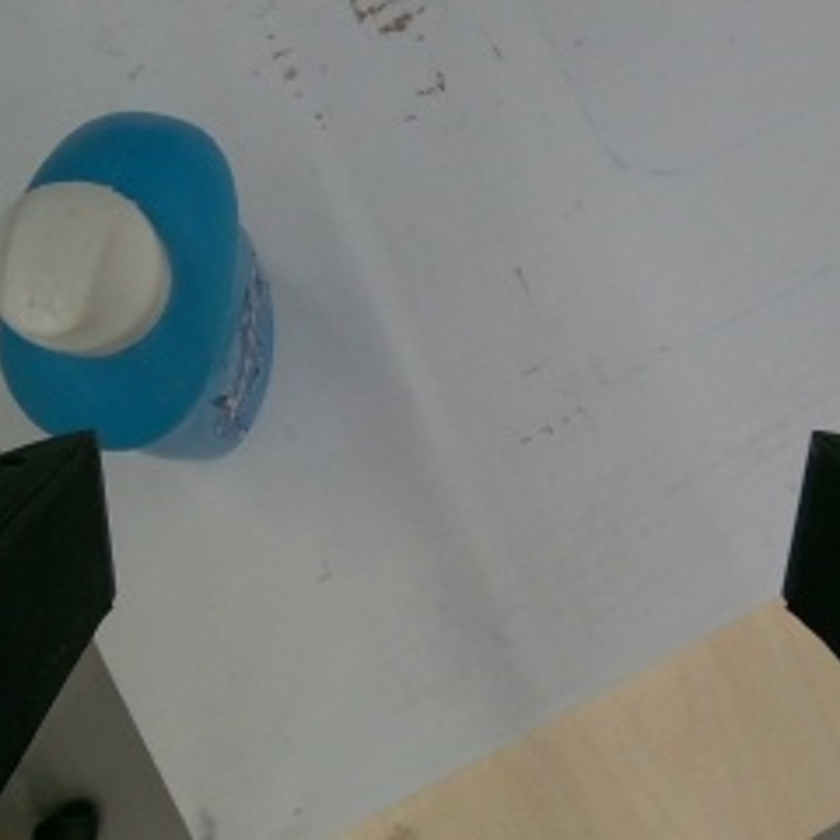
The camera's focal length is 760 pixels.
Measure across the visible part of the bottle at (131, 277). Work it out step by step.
True size ≈ 8.1 cm
Edge pixels: (131, 113), (131, 446)
Size in the image = 446 − 113 = 333 px
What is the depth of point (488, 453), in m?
0.34
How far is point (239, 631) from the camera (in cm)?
32.9
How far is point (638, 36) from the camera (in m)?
0.35
